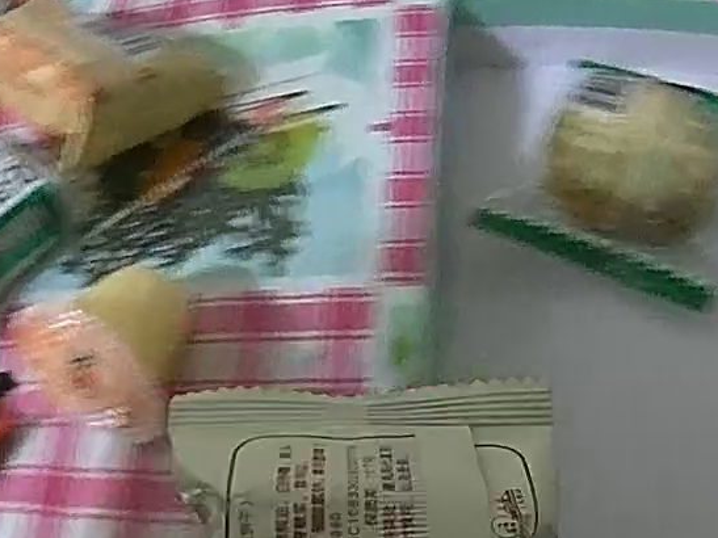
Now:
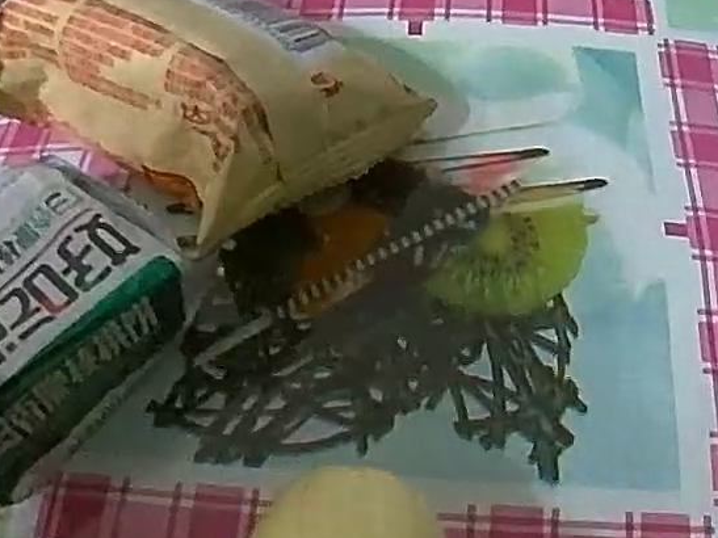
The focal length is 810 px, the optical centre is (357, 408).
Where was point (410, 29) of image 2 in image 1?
[230, 25]
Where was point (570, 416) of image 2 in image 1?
[296, 240]
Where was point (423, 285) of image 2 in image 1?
[218, 179]
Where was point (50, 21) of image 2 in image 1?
out of view
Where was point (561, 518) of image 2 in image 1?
[281, 295]
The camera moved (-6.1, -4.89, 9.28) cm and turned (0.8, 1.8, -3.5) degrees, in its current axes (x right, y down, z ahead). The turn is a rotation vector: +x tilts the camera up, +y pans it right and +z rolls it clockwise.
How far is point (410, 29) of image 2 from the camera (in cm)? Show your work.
Same point in image 1: (230, 25)
Lens distortion: too large to triangulate
Depth ≈ 18.5 cm
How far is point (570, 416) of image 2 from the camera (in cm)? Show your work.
Same point in image 1: (296, 240)
Lens distortion: small
With the camera's turn undone = (296, 240) rotated by (-0.8, -1.8, 3.5) degrees = (281, 247)
Parallax in x = 281 - 570 = -289 px
Pixels from centre = 281 - 357 = -76 px
Depth = (focal length · move right - pixels from centre · move ahead) / parallax = (810 · (-6.1) - (-76) · 9.28) / (-289) = (-4941 - (-705.28)) / (-289) = -4235.72 / (-289) = 14.7 cm
